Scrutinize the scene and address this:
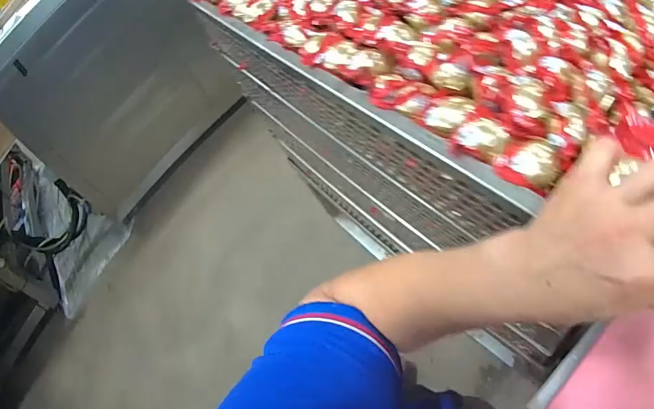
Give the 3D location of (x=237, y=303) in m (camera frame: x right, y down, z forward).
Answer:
(-0.453, 0.475, 2.085)

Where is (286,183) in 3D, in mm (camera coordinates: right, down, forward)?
(-203, -100, 2178)

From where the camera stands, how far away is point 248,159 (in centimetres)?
227.4

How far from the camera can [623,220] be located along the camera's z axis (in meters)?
0.177

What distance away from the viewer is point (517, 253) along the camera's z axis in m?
0.234

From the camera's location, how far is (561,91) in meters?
0.376

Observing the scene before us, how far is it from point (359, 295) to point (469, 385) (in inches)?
49.39

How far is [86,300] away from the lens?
2.128m

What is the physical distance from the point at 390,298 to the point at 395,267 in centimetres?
2.4

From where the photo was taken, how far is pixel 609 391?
560 millimetres

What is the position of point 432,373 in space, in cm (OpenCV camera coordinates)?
(35.1, 61.9, 148.8)

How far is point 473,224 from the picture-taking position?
45.5cm

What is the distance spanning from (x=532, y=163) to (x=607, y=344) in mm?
440

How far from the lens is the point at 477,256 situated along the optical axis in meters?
0.258

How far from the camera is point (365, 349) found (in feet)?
0.999
